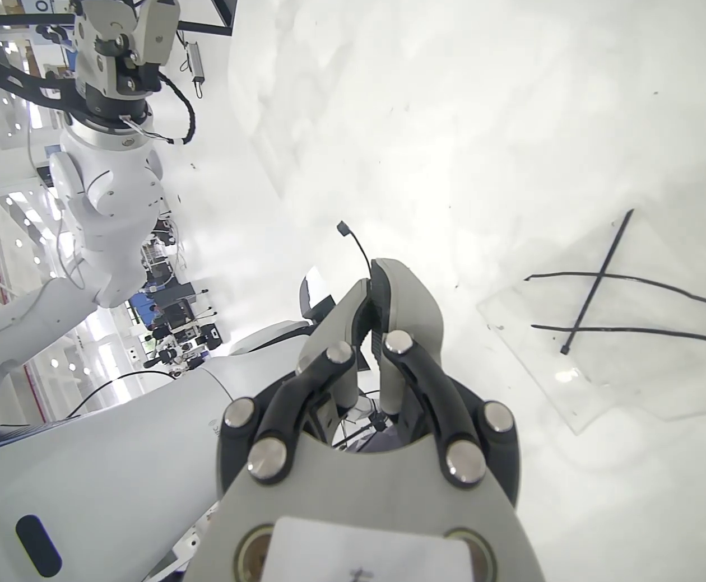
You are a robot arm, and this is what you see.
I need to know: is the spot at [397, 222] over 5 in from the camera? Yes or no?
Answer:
Yes
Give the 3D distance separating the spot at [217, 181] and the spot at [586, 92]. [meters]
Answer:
2.811 m
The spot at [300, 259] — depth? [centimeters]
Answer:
176.0 cm
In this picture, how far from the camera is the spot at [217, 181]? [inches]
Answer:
95.0 in
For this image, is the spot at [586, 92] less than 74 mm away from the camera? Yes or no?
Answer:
No
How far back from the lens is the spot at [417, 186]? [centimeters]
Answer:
20.8 cm
